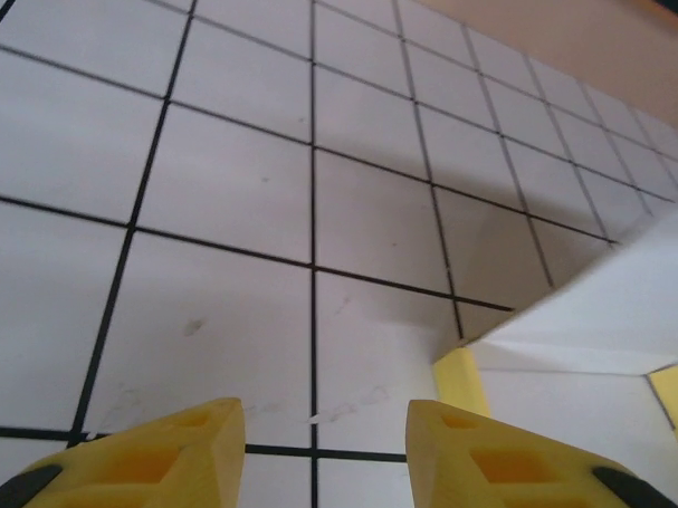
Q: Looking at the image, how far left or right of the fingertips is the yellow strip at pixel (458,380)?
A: 0.072 m to the right
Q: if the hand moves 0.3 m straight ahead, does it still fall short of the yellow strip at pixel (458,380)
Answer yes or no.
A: No
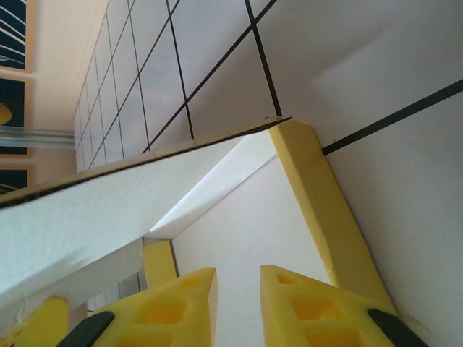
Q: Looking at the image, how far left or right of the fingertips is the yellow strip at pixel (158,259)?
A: 0.075 m to the left
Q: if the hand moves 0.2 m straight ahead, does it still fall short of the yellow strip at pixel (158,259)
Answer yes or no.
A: No
